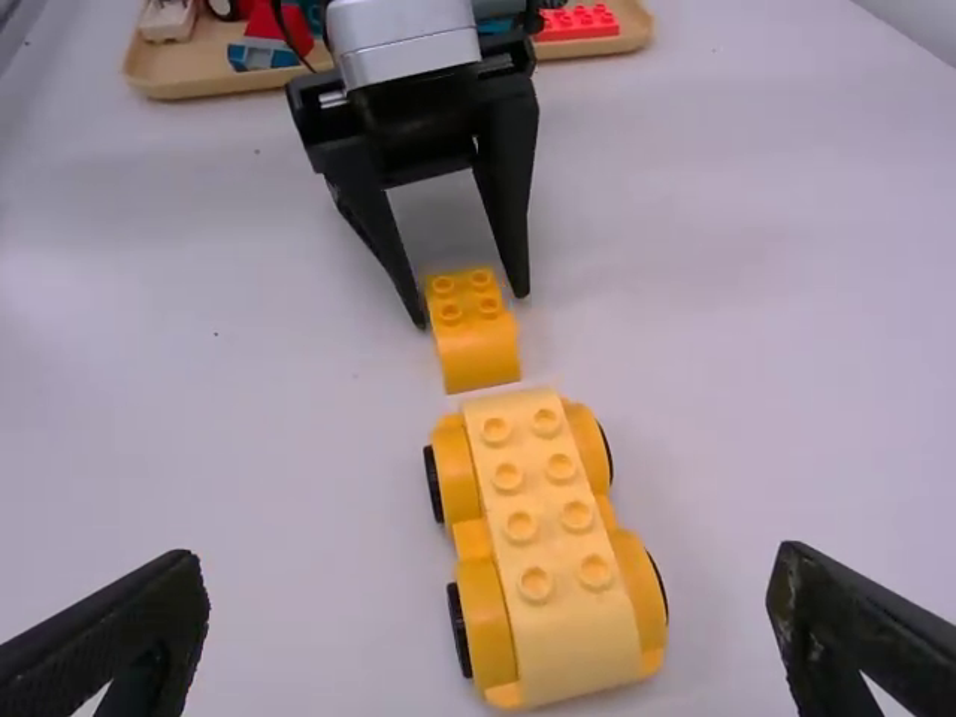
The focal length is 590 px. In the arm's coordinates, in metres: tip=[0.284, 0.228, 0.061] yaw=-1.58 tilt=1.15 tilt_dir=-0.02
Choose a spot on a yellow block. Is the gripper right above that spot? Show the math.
Yellow block: at (575, 638)
Spot straight below the gripper: (482, 681)
Gap right in the picture: about 0.024 m
Gap up in the picture: about 0.008 m
Picture right, in the arm's axes = (cos(yaw), sin(yaw)) = (cos(-1.58), sin(-1.58)) = (-0.009, -1.000)
Picture up, in the arm's axes = (-sin(yaw), cos(yaw)) = (1.000, -0.009)
Move = gap right * picture right + gap up * picture up = 0.024 * (-0.009, -1.000) + 0.008 * (1.000, -0.009) = (0.008, -0.024) m
New position = tip + move = (0.284, 0.228) + (0.008, -0.024) = (0.292, 0.204) m
Length of the move = sqrt(0.008^2 + (-0.024)^2) = 0.025 m
Lined up (within 0.02 m)? 0.025 >= 0.02, so no
